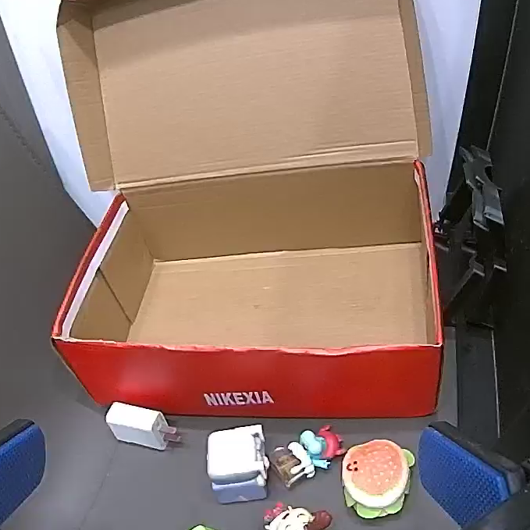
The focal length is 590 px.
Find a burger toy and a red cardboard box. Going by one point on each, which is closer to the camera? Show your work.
Burger toy: pixel (375, 469), depth ~ 40.4 cm
Red cardboard box: pixel (250, 88), depth ~ 53.7 cm
Comparison: 40.4 < 53.7
Answer: burger toy
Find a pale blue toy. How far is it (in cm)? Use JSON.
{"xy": [311, 440], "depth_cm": 44.6}
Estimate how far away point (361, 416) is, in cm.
46.8
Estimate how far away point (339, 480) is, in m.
0.439
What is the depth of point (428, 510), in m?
0.399
